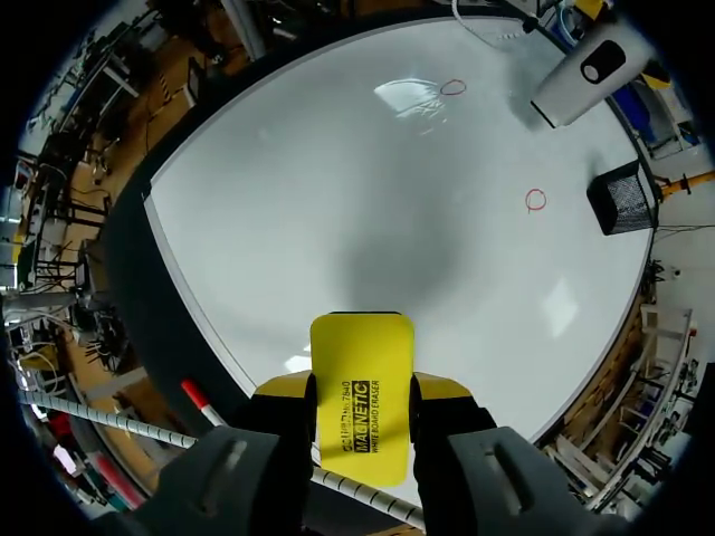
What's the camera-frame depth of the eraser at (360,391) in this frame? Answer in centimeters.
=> 9.7 cm.
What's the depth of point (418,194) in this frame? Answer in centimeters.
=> 19.5 cm.
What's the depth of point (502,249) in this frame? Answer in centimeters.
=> 19.5 cm.
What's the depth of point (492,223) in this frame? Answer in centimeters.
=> 19.5 cm.
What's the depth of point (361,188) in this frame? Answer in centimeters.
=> 19.5 cm.
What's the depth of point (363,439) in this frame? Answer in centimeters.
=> 9.2 cm.
